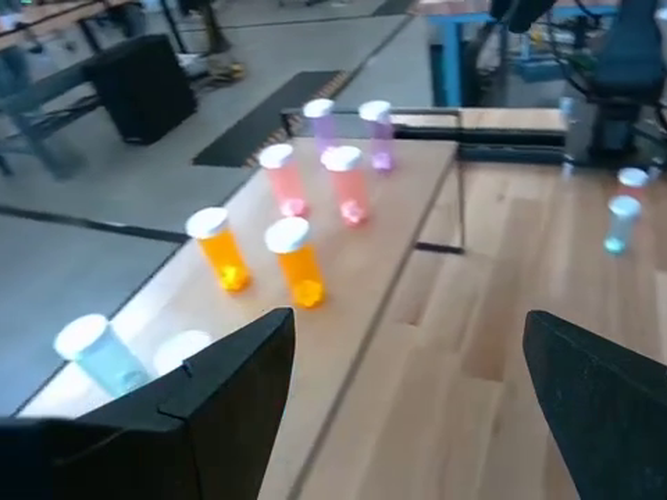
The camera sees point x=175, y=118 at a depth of 3475 mm.
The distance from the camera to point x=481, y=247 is 535 mm.
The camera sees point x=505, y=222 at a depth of 561 mm.
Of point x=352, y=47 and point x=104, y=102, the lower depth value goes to point x=104, y=102.
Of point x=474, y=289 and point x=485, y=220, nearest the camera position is point x=474, y=289.
